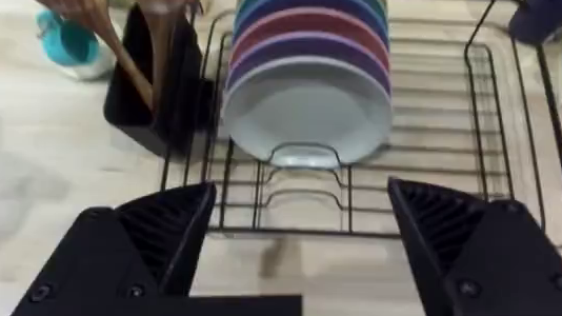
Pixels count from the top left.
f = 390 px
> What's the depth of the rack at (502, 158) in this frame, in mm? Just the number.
473
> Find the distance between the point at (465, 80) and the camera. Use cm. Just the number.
51.4
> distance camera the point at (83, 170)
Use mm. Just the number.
483
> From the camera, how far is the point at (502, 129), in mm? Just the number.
475
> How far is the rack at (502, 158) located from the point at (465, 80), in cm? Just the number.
11.7
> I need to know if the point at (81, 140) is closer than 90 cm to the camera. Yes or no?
yes
